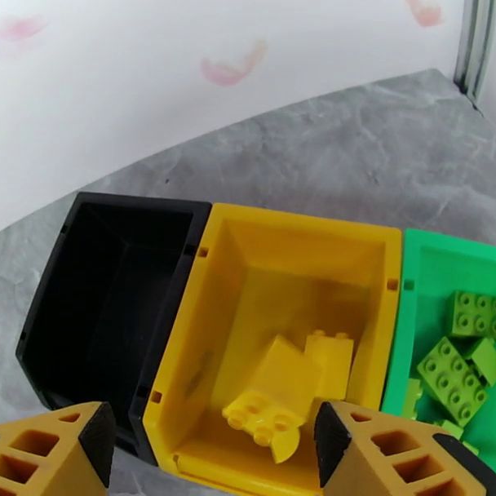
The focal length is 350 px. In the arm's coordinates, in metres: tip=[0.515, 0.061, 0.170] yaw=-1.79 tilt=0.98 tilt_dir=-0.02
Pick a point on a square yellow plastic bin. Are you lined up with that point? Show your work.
Square yellow plastic bin: pixel (301, 222)
Where the gripper would land if lowered vertically: (273, 414)
Error right in the image ≈ 0.029 m
Error up in the image ≈ 0.107 m
Image right, in the arm's axes = (cos(yaw), sin(yaw)) = (cos(-1.79), sin(-1.79)) = (-0.217, -0.976)
Image up, in the arm's axes = (-sin(yaw), cos(yaw)) = (0.976, -0.217)
Move = error right × image right + error up × image up = 0.029 × (-0.217, -0.976) + 0.107 × (0.976, -0.217) = (0.098, -0.052) m
New position = tip + move = (0.515, 0.061) + (0.098, -0.052) = (0.613, 0.009) m
Distance to move = √(0.098² + (-0.052)²) = 0.111 m
Lined up (within 0.02 m)? 0.111 ≥ 0.02, so no
